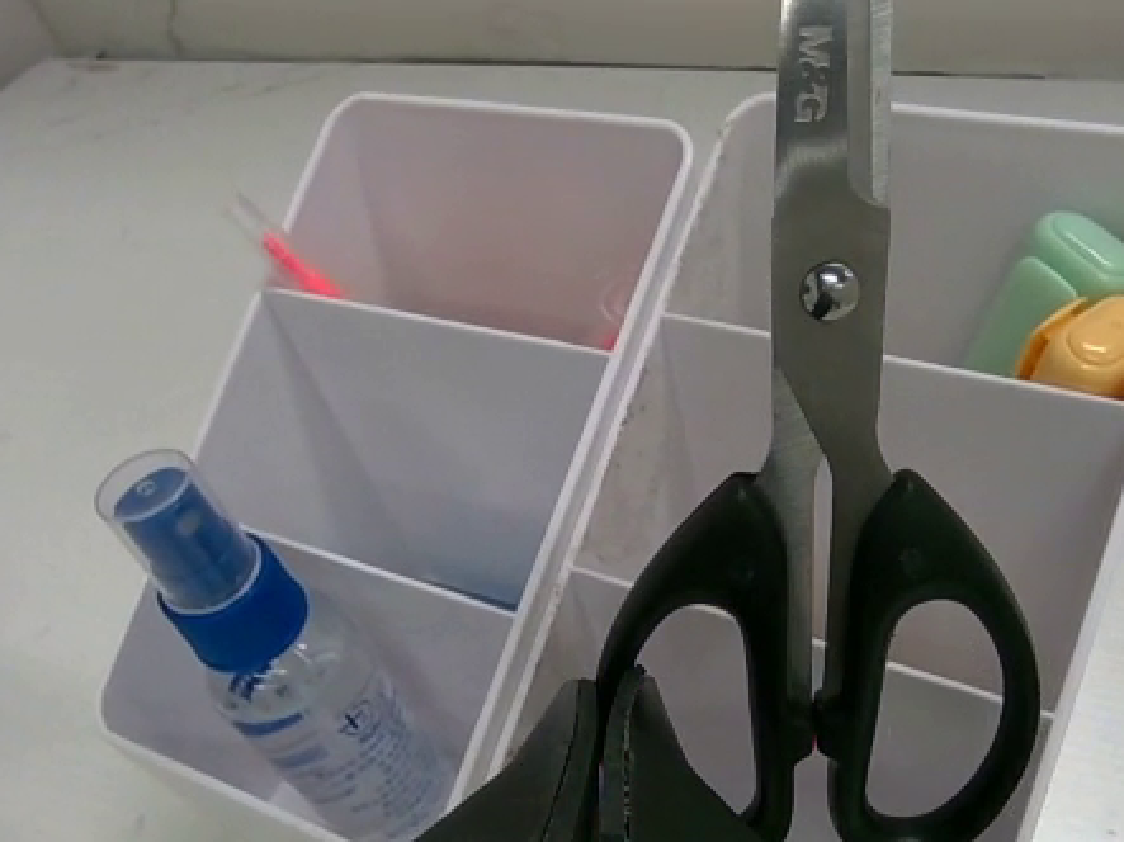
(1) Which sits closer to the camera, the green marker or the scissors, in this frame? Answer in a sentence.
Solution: Of the green marker and the scissors, the shallower in depth is the scissors.
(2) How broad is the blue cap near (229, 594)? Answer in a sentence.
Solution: To grasp the blue cap near (229, 594), the gripper must open about 0.018 m.
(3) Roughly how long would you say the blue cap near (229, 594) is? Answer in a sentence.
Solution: In the real world, the longest dimension of the blue cap near (229, 594) is about 0.043 m.
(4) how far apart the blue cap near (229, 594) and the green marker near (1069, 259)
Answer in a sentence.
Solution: The straight-line distance between the blue cap near (229, 594) and the green marker near (1069, 259) is 0.165 m.
